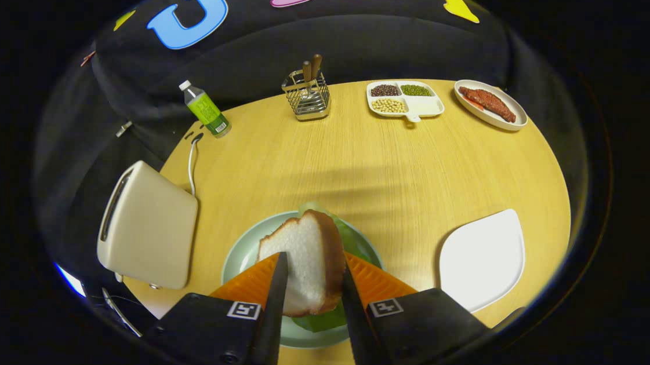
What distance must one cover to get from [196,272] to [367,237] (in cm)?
29.4

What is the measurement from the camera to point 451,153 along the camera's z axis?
0.267 m

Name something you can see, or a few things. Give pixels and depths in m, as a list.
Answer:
- pale green plate (243, 248): 0.221 m
- wooden table (388, 162): 0.289 m

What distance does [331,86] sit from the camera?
1.665 feet

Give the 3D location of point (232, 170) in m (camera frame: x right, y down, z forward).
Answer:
(-0.198, -0.029, 0.372)

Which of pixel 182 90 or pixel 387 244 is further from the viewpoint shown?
pixel 182 90

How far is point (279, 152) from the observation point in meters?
0.369

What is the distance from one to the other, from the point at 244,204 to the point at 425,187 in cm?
28.9

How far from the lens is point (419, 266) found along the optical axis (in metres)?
0.183

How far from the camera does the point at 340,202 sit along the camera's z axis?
265 millimetres

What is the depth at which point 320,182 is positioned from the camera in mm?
295

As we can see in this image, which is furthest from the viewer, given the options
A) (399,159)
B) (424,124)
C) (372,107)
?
(372,107)

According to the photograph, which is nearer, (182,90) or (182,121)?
(182,90)

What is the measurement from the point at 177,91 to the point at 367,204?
2.724 feet

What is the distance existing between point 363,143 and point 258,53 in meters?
0.467

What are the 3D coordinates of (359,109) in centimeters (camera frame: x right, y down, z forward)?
(8.0, -19.0, 40.2)

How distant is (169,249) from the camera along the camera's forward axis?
0.710 ft

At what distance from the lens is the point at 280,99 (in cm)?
55.2
